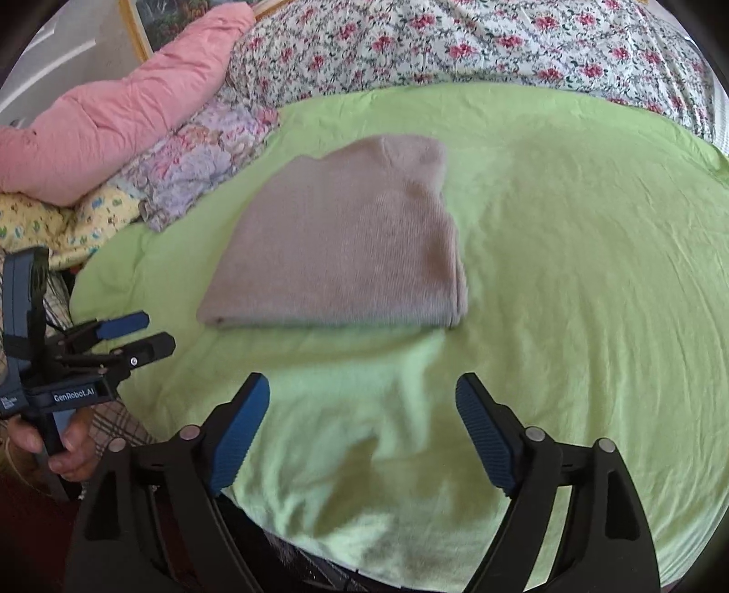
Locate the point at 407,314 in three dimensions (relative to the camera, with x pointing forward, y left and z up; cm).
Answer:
(18.8, -3.1, -0.8)

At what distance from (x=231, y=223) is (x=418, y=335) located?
364 millimetres

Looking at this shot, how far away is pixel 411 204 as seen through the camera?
21.7 centimetres

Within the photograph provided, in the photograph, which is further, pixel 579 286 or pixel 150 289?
pixel 150 289

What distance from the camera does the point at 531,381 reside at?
0.141 metres

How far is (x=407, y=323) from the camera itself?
197 mm

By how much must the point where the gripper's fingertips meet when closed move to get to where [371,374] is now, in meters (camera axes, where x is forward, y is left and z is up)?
(0.056, -0.005, -0.012)

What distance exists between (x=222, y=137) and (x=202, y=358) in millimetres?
631

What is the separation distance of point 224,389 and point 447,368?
6.96 inches

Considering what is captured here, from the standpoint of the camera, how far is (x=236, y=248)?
0.264m

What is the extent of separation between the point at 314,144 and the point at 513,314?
1.829 feet

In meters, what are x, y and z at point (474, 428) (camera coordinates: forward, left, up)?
(0.089, -0.041, -0.046)

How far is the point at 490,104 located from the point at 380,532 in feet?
2.093

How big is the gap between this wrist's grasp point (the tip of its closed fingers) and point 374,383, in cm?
5.6

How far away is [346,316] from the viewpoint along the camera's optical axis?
0.200m

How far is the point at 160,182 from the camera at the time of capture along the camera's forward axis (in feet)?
1.658

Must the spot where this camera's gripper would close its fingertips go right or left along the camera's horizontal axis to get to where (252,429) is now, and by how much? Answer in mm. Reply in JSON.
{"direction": "left", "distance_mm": 42}

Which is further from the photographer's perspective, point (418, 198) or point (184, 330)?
point (184, 330)

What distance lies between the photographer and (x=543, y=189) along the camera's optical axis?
265 millimetres

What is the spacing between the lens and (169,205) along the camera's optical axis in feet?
1.768

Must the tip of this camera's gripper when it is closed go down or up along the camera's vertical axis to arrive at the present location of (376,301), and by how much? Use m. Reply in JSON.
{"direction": "up", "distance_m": 0.037}

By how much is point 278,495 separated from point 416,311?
0.539 feet

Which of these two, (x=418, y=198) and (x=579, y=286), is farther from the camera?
(x=418, y=198)

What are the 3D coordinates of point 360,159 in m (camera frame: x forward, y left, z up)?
(0.313, 0.001, 0.173)

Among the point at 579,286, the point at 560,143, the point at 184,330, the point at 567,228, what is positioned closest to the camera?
the point at 579,286

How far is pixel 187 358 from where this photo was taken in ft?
0.808

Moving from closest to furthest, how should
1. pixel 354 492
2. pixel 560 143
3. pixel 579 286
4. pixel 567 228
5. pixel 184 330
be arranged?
pixel 354 492 → pixel 579 286 → pixel 567 228 → pixel 184 330 → pixel 560 143
